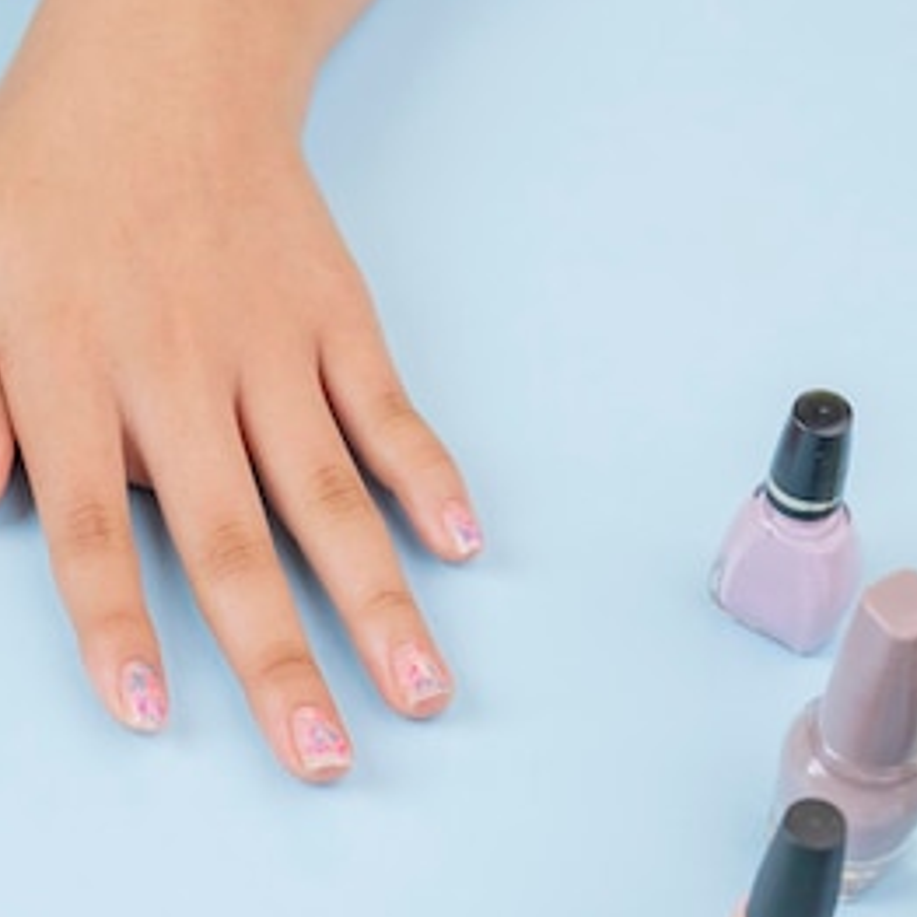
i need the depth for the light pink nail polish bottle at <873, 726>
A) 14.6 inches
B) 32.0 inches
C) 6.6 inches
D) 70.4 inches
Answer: B
